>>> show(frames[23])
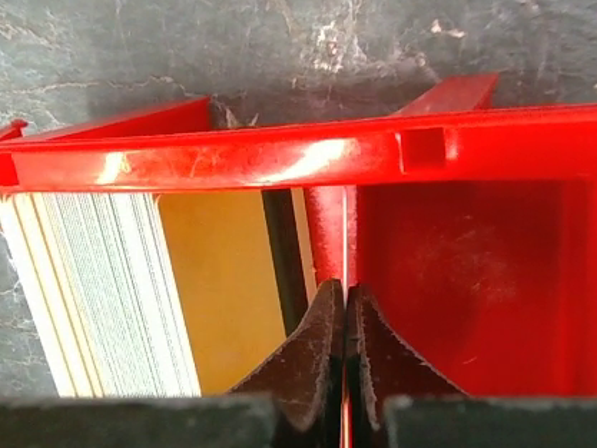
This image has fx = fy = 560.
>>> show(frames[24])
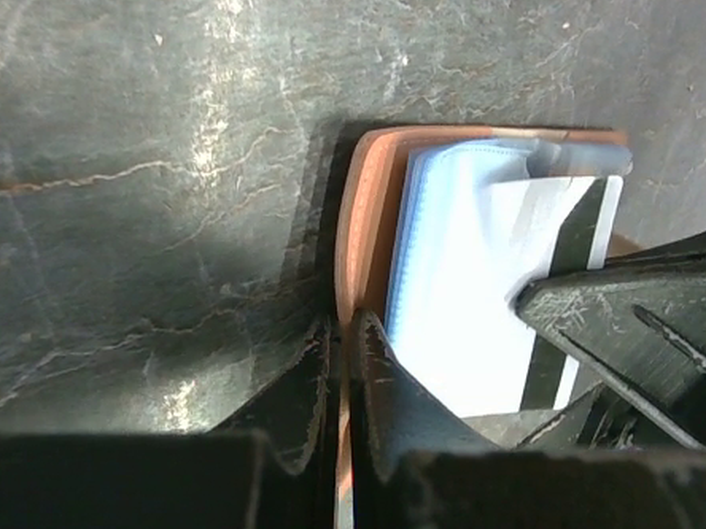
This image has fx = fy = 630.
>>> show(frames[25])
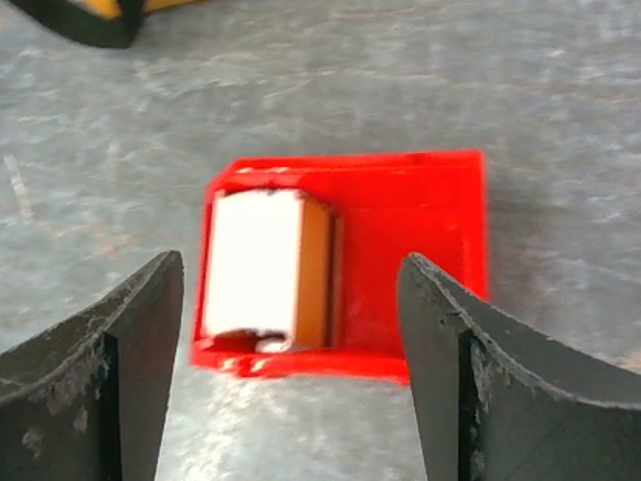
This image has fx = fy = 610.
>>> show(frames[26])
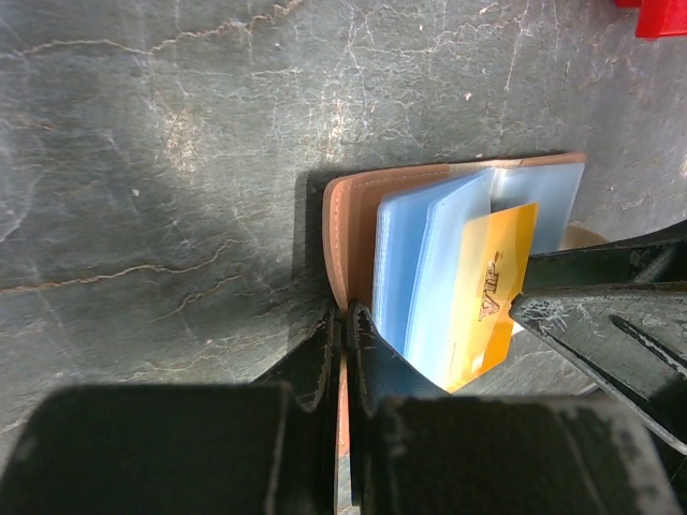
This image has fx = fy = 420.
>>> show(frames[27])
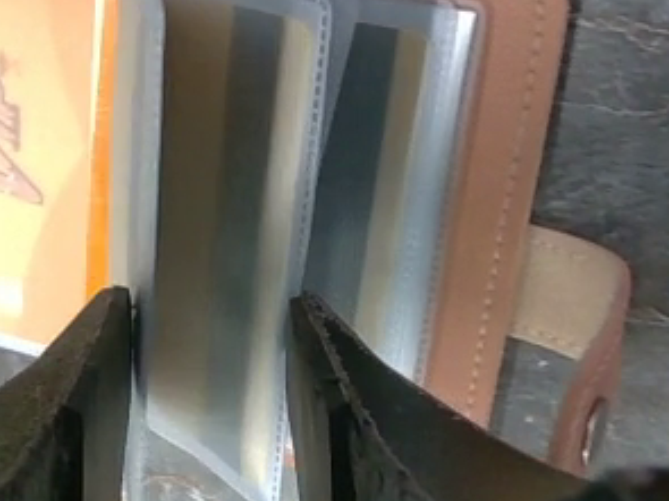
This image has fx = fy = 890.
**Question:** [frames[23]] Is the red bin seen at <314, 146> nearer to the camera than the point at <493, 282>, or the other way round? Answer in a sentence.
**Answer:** When the point at <493, 282> and the red bin seen at <314, 146> are compared by distance to the camera, the closer is the red bin seen at <314, 146>.

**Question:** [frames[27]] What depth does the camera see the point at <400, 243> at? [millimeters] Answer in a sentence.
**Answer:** From the lens, the point at <400, 243> is about 164 mm away.

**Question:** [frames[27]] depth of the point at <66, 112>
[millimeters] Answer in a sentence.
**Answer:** The picture puts the point at <66, 112> at a depth of 180 mm.

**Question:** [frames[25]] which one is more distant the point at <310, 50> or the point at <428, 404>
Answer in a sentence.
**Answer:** Between the point at <310, 50> and the point at <428, 404>, the one lying at greater depth is the point at <310, 50>.

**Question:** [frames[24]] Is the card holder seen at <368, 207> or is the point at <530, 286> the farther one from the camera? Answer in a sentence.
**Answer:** Seen from the camera, of the card holder seen at <368, 207> and the point at <530, 286> the further one is the point at <530, 286>.

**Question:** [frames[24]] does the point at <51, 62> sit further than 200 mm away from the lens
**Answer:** no

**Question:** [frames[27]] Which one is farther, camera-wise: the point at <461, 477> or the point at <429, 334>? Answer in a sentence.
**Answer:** Of the two, the point at <461, 477> and the point at <429, 334>, the farther is the point at <429, 334>.

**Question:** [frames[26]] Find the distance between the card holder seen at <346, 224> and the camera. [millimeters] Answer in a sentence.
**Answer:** The card holder seen at <346, 224> lies at roughly 132 mm from the camera.

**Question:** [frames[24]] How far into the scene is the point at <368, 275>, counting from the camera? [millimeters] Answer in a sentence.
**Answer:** The distance between the lens and the point at <368, 275> is 149 mm.

